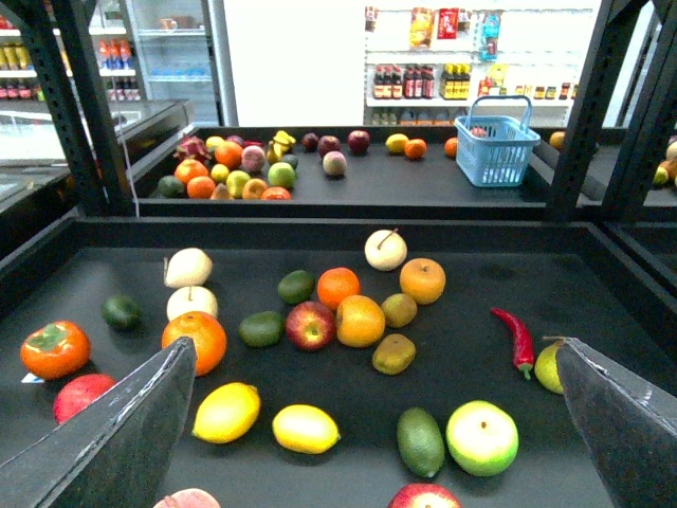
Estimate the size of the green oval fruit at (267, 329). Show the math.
Actual size ≈ 7.5 cm
Endpoints: (238, 329), (284, 329)
Size in the image = 284 - 238 = 46 px
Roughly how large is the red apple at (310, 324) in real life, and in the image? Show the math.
Actual size ≈ 8.0 cm
Endpoints: (310, 302), (310, 350)
Size in the image = 350 - 302 = 48 px
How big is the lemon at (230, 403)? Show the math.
Actual size ≈ 7.8 cm
Endpoints: (218, 442), (237, 382)
Size in the image = √((237 - 218)² + (442 - 382)²) = 63 px
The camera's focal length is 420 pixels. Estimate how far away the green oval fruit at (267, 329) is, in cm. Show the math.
Depth = focal length × actual size / size in the image = 420 × 7.5 / 46 = 68.5 cm
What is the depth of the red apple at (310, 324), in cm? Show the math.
Depth = focal length × actual size / size in the image = 420 × 8.0 / 48 = 70.0 cm
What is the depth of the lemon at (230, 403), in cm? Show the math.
Depth = focal length × actual size / size in the image = 420 × 7.8 / 63 = 52.0 cm
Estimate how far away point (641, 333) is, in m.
0.728
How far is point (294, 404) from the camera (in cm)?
60.6
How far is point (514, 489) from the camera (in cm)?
49.6
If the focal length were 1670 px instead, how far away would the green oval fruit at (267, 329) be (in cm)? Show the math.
Depth = focal length × actual size / size in the image = 1670 × 7.5 / 46 = 272.3 cm
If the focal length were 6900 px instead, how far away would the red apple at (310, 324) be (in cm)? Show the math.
Depth = focal length × actual size / size in the image = 6900 × 8.0 / 48 = 1150.0 cm
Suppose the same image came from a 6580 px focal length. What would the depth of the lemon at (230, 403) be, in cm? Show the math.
Depth = focal length × actual size / size in the image = 6580 × 7.8 / 63 = 814.7 cm
